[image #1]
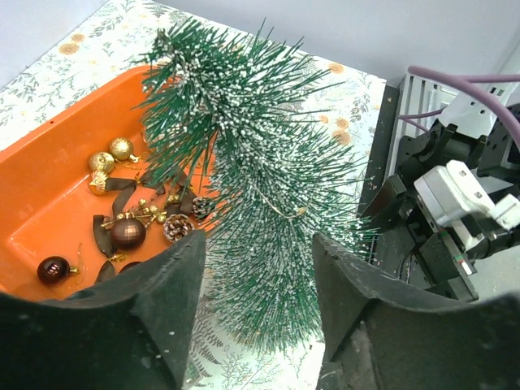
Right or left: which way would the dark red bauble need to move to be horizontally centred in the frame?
right

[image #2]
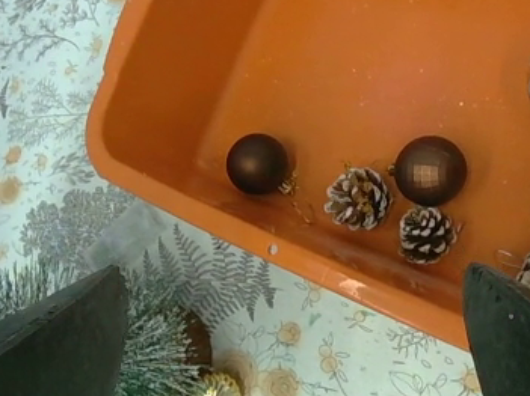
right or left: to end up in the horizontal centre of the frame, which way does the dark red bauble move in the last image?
left

